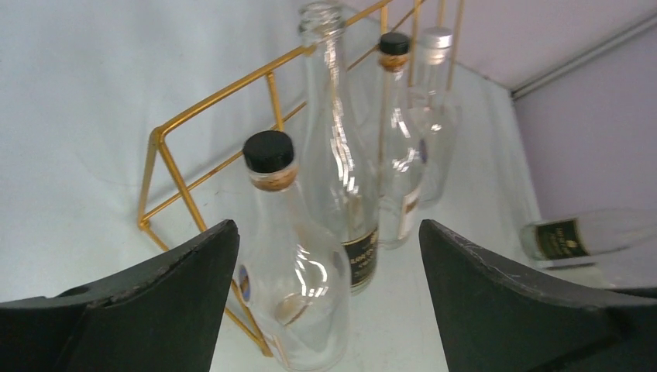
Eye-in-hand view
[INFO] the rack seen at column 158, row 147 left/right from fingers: 3 in to the left.
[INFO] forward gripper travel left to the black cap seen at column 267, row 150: 2 in.
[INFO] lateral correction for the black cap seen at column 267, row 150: Left.
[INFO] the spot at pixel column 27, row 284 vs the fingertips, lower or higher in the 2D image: Lower.
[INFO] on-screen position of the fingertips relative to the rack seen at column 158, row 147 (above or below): Below.
